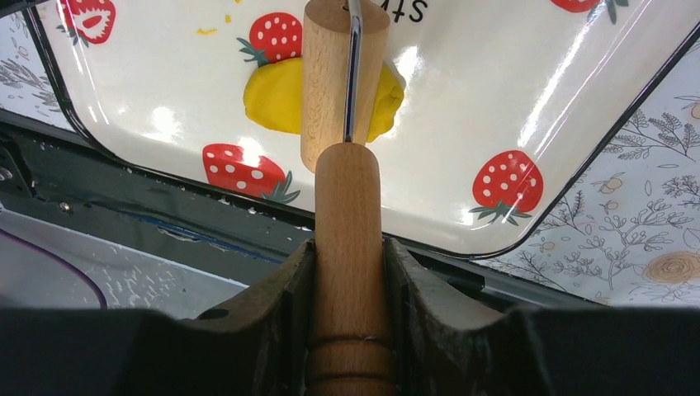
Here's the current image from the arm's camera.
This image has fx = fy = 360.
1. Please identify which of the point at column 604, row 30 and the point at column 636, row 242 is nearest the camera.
the point at column 604, row 30
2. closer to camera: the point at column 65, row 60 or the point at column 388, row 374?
the point at column 388, row 374
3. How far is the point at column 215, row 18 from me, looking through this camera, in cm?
20.9 cm
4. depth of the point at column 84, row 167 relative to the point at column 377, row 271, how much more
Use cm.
19.3 cm
